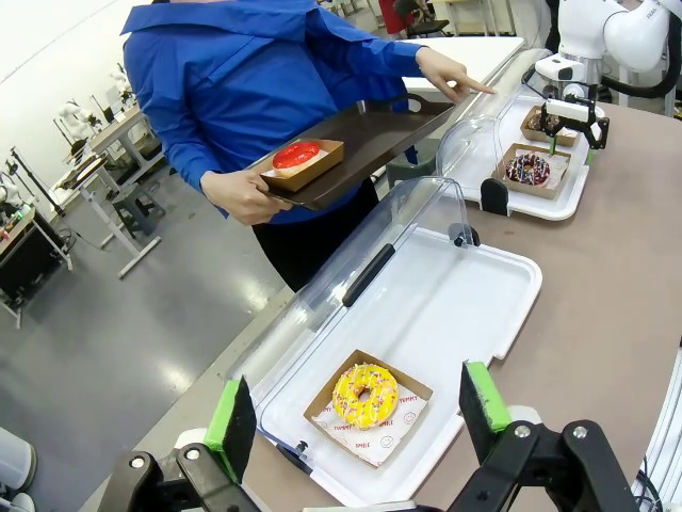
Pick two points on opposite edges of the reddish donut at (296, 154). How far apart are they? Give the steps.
Physical size ≈ 8.5 cm
Opposite edges: (272, 166), (316, 144)
Size in pixels = √((316 − 272)² + (166 − 144)²) = 49 px
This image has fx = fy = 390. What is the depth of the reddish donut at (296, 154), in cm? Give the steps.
Depth = focal length × physical size / size in pixels = 390 × 8.5 / 49 = 67.7 cm
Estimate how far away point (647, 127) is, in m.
0.701
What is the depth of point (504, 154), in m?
0.755
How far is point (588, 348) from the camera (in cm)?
46.5
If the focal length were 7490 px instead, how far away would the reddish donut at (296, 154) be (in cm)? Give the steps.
Depth = focal length × physical size / size in pixels = 7490 × 8.5 / 49 = 1299.3 cm
